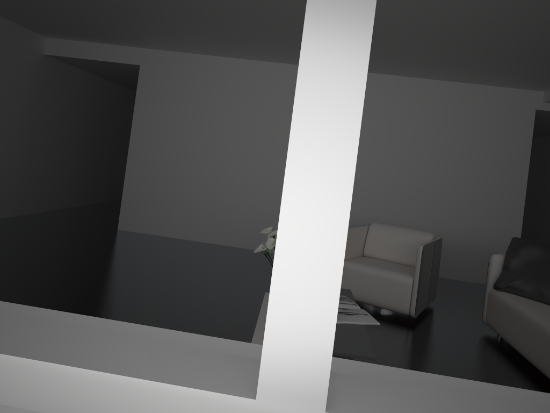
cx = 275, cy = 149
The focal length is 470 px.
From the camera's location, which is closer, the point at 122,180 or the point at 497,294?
the point at 497,294

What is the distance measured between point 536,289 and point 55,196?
6.59 m

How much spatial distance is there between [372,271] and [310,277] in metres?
3.79

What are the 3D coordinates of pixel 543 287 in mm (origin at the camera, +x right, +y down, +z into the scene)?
(2072, 1067, 3652)

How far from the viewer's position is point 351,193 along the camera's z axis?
0.54 metres

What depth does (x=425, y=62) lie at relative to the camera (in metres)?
5.27

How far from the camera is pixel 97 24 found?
547cm

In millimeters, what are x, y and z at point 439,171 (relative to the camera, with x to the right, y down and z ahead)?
(2108, 283, 6055)

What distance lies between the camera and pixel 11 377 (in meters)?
0.57

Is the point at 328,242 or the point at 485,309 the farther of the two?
the point at 485,309

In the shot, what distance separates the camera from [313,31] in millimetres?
552

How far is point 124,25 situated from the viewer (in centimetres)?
535

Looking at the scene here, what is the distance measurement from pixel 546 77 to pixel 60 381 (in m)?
5.81

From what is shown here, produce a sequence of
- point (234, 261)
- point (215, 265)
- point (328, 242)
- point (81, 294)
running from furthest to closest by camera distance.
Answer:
point (234, 261) → point (215, 265) → point (81, 294) → point (328, 242)

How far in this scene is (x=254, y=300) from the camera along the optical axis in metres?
4.04

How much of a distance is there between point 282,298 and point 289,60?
224 inches

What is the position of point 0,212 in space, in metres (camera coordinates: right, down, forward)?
(-3.55, 0.81, 6.13)

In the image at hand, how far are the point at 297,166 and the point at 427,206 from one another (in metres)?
5.87

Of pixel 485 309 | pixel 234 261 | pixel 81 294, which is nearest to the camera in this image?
pixel 81 294

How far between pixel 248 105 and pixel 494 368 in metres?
4.16

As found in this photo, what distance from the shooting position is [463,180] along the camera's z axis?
19.8 ft

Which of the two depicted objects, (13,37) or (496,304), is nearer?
(496,304)

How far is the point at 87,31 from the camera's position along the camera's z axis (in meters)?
5.90
